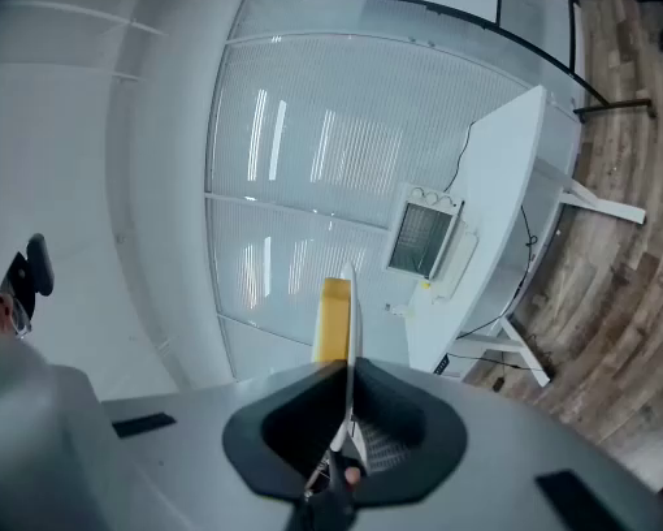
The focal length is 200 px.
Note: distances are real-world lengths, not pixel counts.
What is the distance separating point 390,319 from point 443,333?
0.71 meters

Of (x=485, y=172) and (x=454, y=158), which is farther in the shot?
(x=454, y=158)

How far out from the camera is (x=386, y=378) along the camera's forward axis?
0.08 meters

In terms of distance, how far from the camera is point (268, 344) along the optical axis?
1.75m

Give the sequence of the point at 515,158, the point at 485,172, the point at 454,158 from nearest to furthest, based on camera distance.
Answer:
the point at 515,158 < the point at 485,172 < the point at 454,158

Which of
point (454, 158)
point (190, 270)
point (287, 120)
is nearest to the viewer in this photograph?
point (454, 158)

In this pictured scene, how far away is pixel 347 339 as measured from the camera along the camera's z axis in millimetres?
106

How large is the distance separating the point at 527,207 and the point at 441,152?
596 millimetres

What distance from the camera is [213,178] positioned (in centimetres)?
124.5

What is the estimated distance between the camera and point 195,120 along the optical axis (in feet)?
3.54

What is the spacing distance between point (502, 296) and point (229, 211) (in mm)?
2002

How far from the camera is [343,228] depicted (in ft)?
3.82

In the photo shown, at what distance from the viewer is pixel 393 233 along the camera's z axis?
838 mm

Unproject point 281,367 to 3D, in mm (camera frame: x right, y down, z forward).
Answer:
(-519, 1036, 1862)

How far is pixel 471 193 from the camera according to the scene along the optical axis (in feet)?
2.16

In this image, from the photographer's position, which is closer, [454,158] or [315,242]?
[454,158]

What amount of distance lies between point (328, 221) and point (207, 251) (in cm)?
104.9

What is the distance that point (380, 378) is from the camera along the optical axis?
77mm

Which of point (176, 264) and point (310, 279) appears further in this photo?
point (176, 264)

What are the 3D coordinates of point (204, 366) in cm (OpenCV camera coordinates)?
(-172.7, 135.6, 227.7)

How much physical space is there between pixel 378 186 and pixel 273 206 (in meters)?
0.66

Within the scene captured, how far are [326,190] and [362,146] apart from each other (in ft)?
1.04

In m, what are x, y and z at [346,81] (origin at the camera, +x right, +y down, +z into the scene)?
(0.062, -1.000, 0.827)
